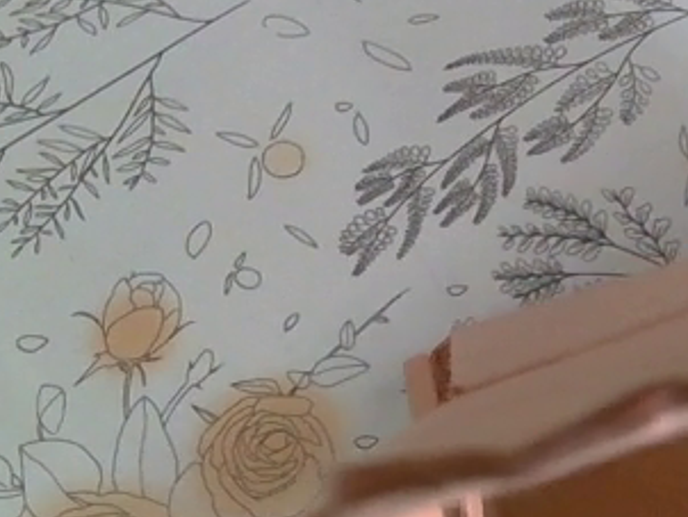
The range from the camera to the spot at pixel column 267, row 39 is 21 cm.
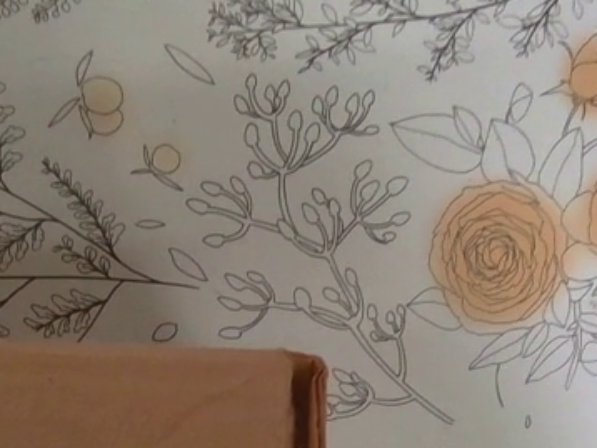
The range from the camera to the spot at pixel column 429, row 4 is 17 cm.
